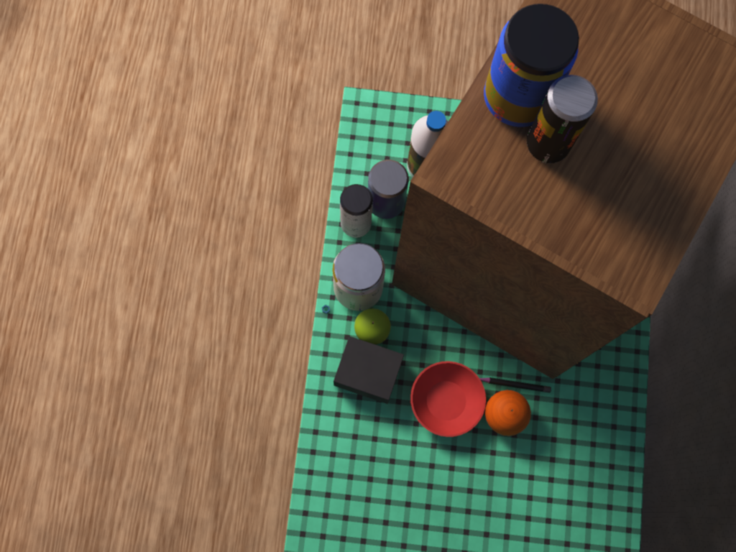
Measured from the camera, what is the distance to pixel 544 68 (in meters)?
1.001

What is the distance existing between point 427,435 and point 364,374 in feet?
0.494

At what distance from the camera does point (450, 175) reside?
3.704 ft

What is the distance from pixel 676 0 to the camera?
2.549m

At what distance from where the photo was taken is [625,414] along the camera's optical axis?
5.211 ft

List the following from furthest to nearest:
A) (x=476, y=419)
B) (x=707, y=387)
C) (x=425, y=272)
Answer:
(x=707, y=387)
(x=476, y=419)
(x=425, y=272)

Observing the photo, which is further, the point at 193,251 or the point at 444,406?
the point at 193,251

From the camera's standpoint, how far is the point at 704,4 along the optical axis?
2.547m

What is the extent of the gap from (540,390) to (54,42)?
1629 mm

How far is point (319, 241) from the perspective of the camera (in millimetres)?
2373

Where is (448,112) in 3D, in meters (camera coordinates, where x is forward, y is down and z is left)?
(1.711, -0.291, -0.143)

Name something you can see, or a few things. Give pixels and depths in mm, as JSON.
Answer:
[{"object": "pen", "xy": [517, 384], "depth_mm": 1586}, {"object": "can", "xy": [356, 210], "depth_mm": 1524}]

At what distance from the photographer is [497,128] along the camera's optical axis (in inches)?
45.06

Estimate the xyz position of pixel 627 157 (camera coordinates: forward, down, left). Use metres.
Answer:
(1.138, -0.140, -0.307)

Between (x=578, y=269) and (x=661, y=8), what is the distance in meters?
0.354

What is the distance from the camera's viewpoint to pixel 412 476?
155.8cm

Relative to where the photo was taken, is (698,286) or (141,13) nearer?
(698,286)

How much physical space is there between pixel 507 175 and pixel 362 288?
0.416 meters
